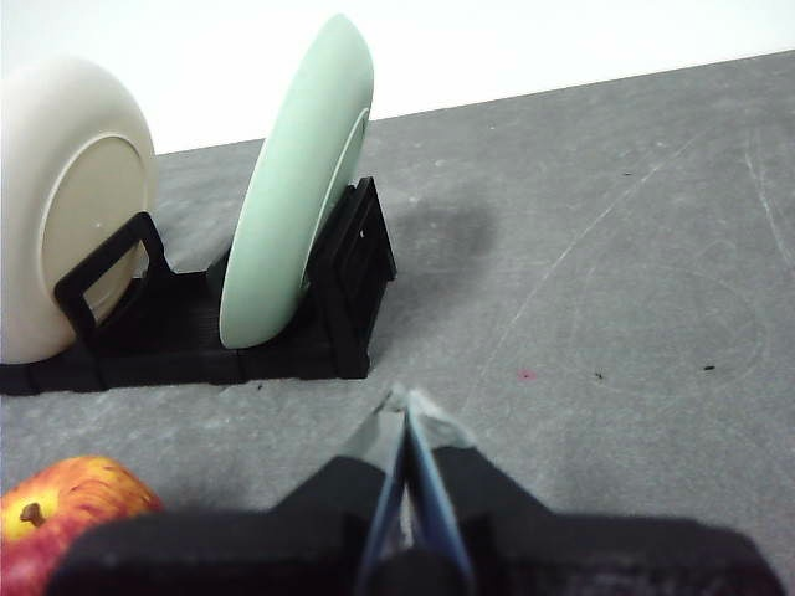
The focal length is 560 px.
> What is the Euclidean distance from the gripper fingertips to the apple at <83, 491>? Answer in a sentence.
The straight-line distance between the gripper tips and the apple at <83, 491> is 0.147 m.
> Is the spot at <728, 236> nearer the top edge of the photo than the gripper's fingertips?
Yes.
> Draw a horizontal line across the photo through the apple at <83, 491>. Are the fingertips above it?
Yes.
